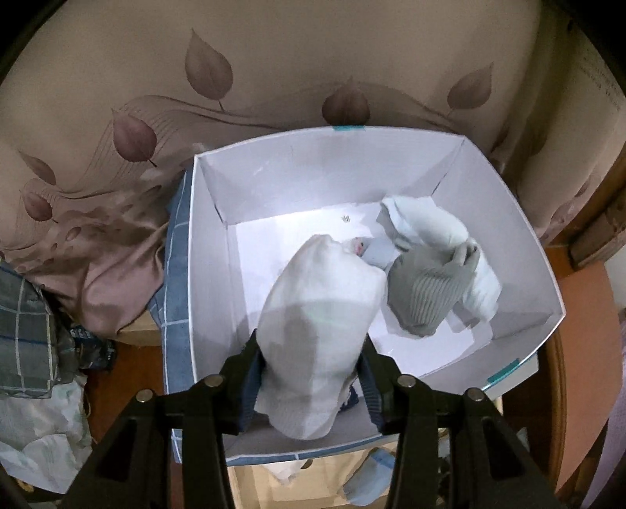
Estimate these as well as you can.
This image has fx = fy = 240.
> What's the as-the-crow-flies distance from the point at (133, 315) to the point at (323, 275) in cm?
Around 53.7 centimeters, point to point.
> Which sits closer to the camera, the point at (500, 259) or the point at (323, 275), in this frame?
The closer one is the point at (323, 275).
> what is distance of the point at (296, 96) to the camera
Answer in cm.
Maybe 22.9 centimeters.
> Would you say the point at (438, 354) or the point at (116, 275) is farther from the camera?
I'd go with the point at (116, 275).
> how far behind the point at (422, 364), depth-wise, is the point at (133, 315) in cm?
Looks like 20.7 centimeters.
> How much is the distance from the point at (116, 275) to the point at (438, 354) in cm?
Approximately 63.0 centimeters.
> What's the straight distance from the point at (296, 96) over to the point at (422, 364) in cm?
Close to 33.5 centimeters.
